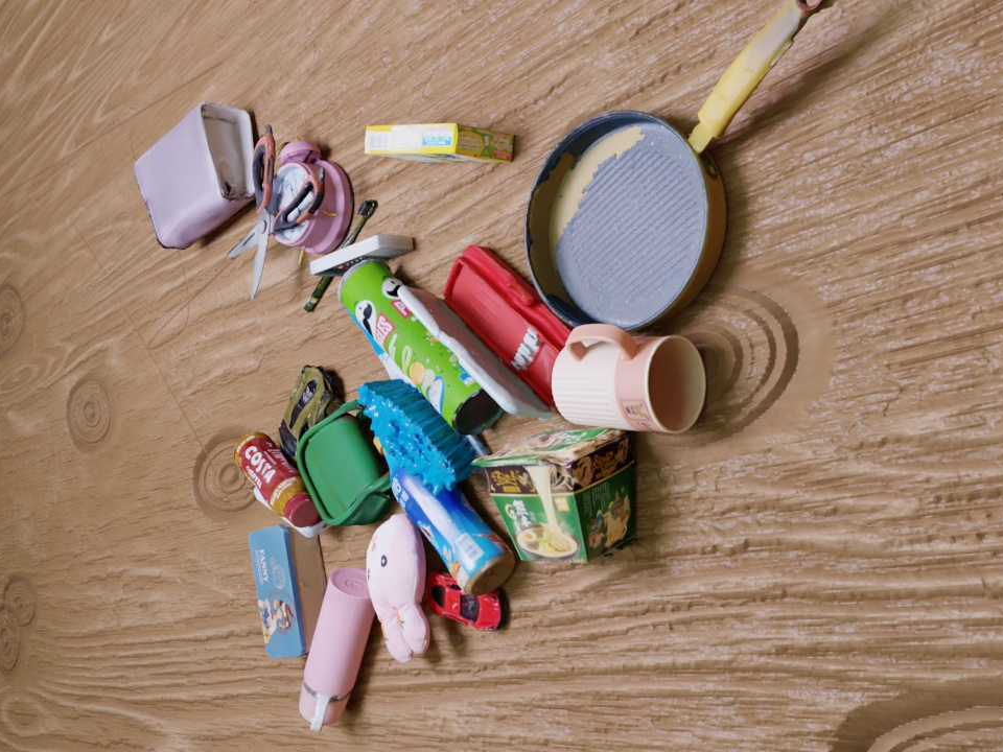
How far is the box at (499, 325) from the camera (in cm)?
94.7
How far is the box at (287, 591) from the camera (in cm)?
125.8
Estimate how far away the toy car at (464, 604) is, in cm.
103.7
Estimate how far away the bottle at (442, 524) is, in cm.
104.0
